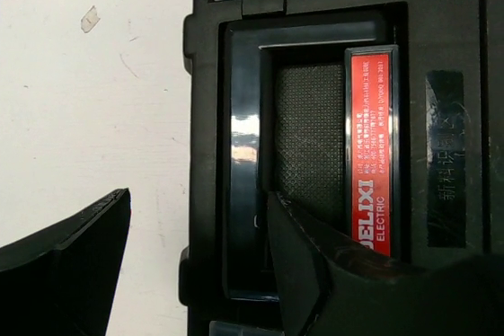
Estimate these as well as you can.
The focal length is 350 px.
(1) Suppose the frame were flipped horizontally; would the red label at <371, 155> then be leftward of the handle at <243, 155>?
1: no 2: yes
Solution: 2
(2) Is the statement 'the red label at <371, 155> is to the right of the gripper, as the camera sees it' true or false?
1: true 2: false
Solution: 1
